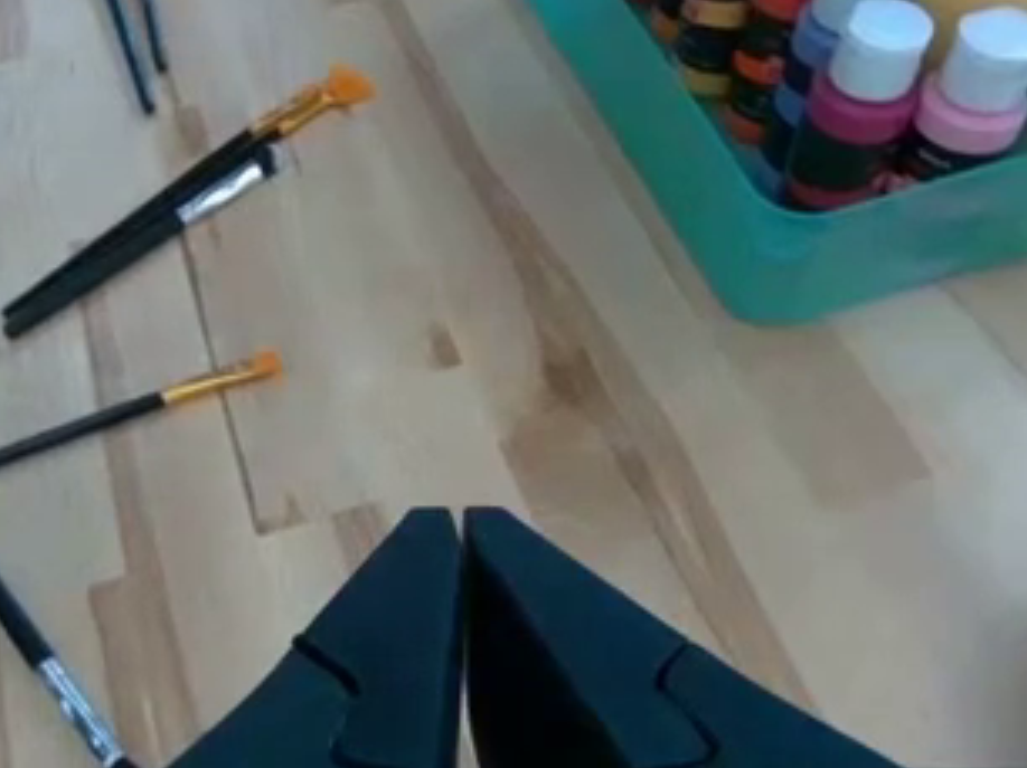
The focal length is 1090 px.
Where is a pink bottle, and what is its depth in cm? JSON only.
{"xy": [974, 95], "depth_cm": 33.4}
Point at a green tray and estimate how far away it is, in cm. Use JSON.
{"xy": [797, 266], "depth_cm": 36.2}
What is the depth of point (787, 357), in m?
0.386
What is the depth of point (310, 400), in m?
0.388
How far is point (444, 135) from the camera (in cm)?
46.3
